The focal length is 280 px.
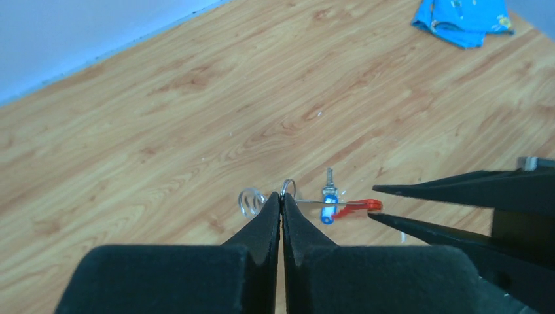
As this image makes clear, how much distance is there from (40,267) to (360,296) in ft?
1.812

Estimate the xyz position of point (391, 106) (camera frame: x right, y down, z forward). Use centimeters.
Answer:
(20.3, -10.0, 52.7)

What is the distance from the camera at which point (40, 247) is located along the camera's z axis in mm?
426

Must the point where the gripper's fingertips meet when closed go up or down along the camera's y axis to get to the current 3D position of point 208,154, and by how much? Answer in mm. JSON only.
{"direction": "up", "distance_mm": 29}

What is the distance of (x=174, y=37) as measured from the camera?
592 millimetres

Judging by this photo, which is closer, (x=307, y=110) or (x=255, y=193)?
(x=255, y=193)

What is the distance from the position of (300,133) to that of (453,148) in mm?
272

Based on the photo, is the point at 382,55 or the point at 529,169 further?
the point at 382,55

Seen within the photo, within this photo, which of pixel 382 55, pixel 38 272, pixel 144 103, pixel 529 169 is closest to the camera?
pixel 529 169

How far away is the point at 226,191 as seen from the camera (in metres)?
0.462

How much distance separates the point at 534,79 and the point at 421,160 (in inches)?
12.34

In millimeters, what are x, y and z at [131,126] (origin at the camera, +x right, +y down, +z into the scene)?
(-273, -60, 508)

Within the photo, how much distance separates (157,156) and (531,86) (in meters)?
0.720

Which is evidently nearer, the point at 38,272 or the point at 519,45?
the point at 38,272

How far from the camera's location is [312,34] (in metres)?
0.596

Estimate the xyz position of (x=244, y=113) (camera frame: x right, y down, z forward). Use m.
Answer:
(-0.070, -0.085, 0.520)

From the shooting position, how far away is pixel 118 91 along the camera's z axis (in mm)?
538

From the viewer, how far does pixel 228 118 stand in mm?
516

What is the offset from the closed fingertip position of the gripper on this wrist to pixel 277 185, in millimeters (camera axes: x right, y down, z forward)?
(-8, 24, 317)

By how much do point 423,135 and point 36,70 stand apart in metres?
0.735

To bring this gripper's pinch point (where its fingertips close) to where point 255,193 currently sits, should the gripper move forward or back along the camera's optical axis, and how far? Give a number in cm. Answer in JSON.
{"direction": "forward", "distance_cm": 31.2}

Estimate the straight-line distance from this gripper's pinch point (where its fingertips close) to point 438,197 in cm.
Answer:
8.9

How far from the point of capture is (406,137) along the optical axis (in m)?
0.502

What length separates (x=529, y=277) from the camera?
0.122 metres

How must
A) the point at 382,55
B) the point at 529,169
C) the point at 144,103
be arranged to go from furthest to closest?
the point at 382,55, the point at 144,103, the point at 529,169

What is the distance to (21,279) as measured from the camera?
1.340ft

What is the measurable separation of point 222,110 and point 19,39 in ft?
1.193
